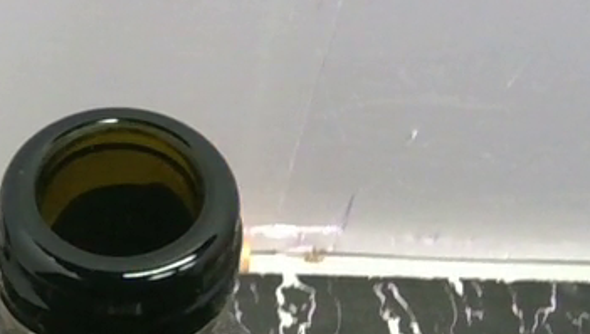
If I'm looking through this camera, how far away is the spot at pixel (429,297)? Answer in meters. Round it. 0.48 m
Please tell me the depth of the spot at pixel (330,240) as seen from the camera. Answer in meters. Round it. 0.49 m
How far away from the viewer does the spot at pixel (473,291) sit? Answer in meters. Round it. 0.49 m
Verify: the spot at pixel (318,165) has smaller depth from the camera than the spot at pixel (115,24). Nope
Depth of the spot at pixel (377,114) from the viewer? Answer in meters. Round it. 0.42 m
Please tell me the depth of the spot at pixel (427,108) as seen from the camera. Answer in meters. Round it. 0.42 m
